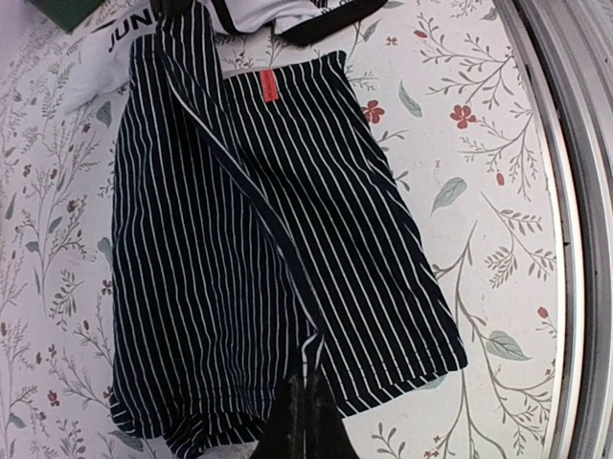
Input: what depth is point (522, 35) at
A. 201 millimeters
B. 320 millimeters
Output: A.
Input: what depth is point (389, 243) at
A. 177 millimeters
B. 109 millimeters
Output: A.
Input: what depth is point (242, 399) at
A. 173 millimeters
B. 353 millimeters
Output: A.
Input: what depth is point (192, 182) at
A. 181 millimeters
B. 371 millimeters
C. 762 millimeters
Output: A.
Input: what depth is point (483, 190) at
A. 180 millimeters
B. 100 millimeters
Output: A.
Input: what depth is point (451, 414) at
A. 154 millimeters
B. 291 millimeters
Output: A.
